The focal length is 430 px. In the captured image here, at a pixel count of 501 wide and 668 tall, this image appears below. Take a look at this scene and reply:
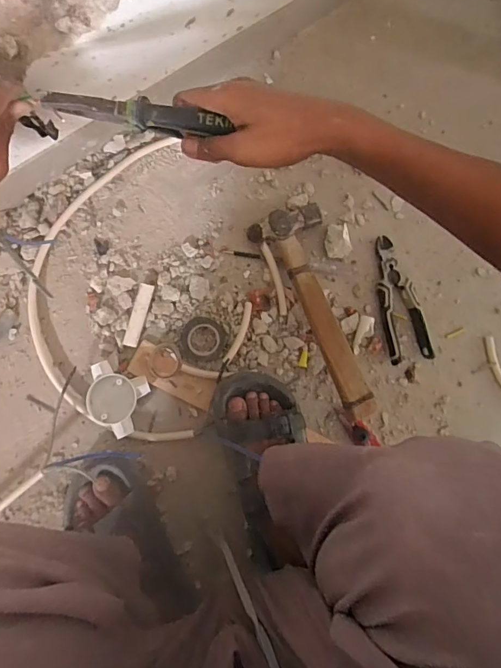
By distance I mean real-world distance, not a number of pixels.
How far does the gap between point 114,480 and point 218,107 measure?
469 millimetres

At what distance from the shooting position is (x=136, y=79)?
1.463ft

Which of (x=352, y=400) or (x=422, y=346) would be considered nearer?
(x=352, y=400)

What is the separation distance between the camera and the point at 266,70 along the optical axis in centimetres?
61.7

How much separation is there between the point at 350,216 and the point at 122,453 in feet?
1.540

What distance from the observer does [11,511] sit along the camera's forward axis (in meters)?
0.580

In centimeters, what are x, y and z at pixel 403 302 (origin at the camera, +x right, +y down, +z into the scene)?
(22.7, -5.2, 67.2)

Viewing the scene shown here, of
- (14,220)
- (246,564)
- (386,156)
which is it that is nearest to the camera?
(386,156)

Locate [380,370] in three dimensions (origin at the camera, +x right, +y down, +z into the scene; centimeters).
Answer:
(19.2, 4.9, 68.0)

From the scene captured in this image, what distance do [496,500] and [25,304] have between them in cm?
56.1

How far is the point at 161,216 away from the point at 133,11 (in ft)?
0.928

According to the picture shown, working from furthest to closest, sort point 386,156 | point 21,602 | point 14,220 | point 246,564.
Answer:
point 246,564 > point 14,220 > point 386,156 > point 21,602

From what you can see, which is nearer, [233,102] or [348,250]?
[233,102]

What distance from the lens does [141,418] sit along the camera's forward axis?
61.2cm

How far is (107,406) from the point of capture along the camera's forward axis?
58.1 cm

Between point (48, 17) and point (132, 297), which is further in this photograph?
point (132, 297)

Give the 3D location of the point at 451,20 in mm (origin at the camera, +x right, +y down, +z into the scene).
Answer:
(331, -515, 675)

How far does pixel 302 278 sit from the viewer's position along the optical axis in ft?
1.987

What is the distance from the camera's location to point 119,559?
1.537ft

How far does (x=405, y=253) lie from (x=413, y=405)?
23.1cm

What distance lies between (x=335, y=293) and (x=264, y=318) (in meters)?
0.116

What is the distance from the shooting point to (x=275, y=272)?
62.5 cm

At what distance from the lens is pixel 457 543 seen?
0.190m
